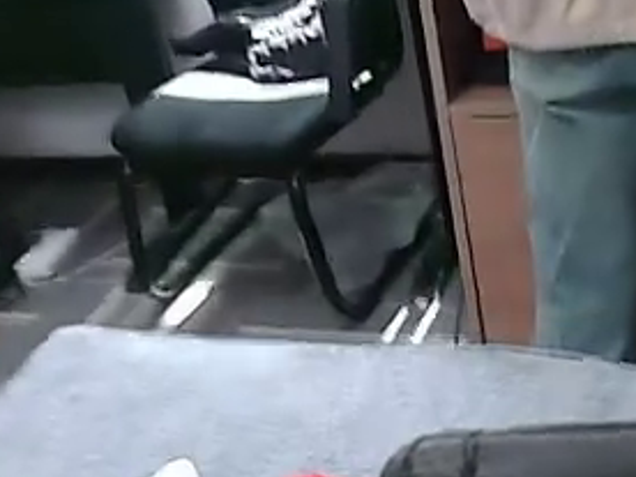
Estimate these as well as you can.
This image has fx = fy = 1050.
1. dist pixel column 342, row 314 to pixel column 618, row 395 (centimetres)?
They're about 151.3 centimetres apart.
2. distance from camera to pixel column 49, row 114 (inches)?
Maybe 111.4 inches.
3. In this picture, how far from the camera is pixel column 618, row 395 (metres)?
0.575 metres or so.
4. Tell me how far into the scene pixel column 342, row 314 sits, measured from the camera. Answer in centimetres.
208.2 centimetres from the camera.
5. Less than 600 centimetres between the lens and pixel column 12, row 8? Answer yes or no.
Yes
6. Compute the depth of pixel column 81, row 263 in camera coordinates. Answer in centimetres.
The camera is 249.3 centimetres from pixel column 81, row 263.
